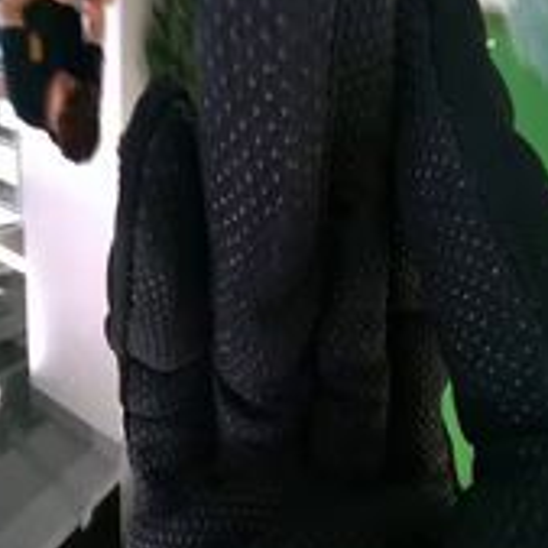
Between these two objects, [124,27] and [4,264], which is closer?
[124,27]

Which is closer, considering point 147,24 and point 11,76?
point 11,76

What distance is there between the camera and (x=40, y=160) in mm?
2993

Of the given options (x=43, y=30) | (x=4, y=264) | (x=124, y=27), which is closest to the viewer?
(x=43, y=30)

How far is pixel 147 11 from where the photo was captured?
2.720 m

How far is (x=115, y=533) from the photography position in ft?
10.273

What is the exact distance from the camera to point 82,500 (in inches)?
112.45

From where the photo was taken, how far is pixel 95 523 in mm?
2937

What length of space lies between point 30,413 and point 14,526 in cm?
82.3

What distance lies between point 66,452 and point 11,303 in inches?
49.77

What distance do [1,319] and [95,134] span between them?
279.4 centimetres

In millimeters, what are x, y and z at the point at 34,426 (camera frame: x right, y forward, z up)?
(-2070, 3212, -740)

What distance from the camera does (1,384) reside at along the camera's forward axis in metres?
3.422

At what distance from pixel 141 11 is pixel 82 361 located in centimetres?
166.8

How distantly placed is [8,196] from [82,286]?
1.488 m

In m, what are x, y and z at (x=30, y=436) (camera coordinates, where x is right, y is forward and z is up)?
(-2.055, 3.147, -0.772)

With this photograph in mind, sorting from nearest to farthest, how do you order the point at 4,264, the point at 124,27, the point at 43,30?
the point at 43,30, the point at 124,27, the point at 4,264

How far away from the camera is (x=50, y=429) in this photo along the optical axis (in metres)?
3.231

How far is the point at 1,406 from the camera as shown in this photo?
326.6 centimetres

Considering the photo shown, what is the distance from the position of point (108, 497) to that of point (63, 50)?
2090mm

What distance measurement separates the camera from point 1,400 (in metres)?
3.312

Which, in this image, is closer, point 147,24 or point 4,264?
point 147,24

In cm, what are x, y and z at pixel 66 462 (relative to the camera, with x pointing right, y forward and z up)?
(-170.3, 305.1, -86.9)
